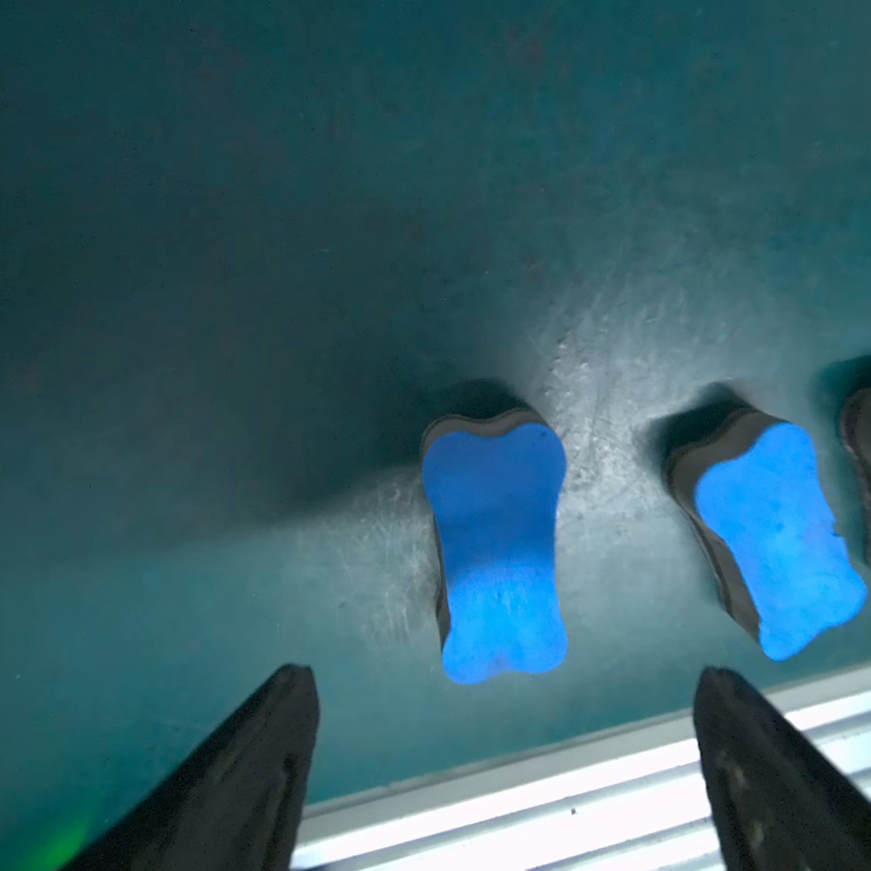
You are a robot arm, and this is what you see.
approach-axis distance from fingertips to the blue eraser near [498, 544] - 40 millimetres.
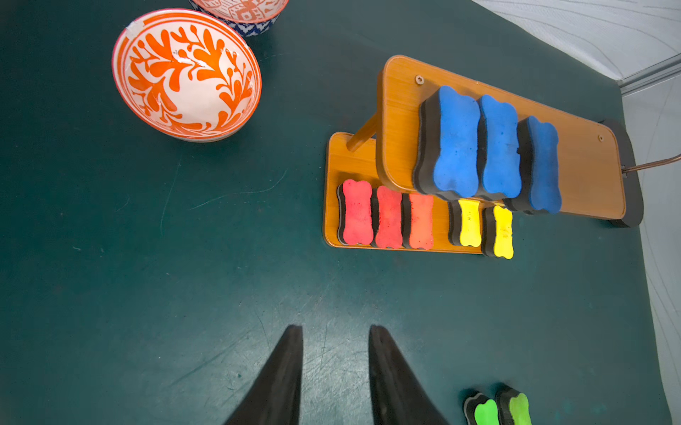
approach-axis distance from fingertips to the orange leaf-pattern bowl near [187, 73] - 210 millimetres.
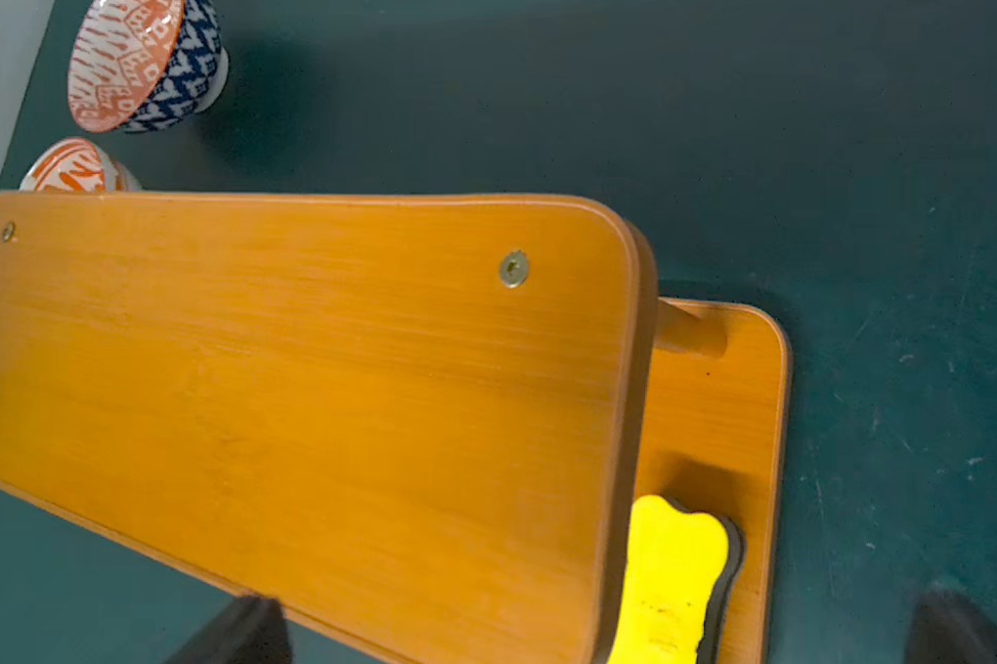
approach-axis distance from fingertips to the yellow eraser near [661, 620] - 96 millimetres.
